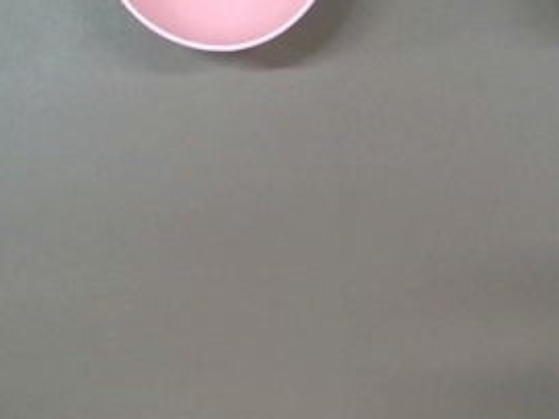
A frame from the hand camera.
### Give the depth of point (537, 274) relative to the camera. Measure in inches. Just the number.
20.0

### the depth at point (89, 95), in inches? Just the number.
20.5

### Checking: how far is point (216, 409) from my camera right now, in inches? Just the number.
21.2

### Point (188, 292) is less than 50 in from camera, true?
yes

